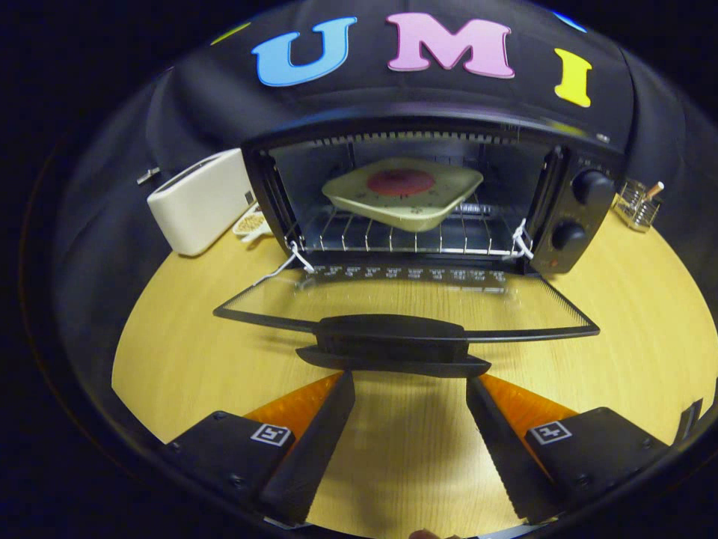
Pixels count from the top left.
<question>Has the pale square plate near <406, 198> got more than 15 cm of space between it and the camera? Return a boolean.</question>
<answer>True</answer>
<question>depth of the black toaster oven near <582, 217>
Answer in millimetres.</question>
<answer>144 mm.</answer>
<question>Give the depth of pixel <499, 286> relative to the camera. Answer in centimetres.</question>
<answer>23 cm.</answer>
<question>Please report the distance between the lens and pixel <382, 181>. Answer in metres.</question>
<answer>0.25 m.</answer>
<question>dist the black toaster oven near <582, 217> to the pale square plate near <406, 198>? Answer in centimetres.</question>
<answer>17 cm.</answer>
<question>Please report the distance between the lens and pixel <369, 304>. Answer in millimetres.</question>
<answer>242 mm.</answer>
